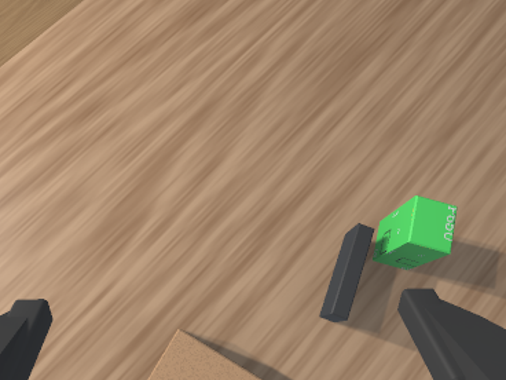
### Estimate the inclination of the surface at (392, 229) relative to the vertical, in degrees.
About 0 degrees

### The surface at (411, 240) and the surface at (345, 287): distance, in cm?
About 4.2 centimeters

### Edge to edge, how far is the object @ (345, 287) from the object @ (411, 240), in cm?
About 1.0 centimeters

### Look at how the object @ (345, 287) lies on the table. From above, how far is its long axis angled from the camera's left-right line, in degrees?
About 70 degrees

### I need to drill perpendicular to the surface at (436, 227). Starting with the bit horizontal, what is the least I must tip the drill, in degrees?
About 90 degrees

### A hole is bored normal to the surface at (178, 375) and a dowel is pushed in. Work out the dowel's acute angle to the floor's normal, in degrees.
About 0 degrees

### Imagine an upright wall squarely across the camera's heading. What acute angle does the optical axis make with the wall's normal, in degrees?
About 70 degrees

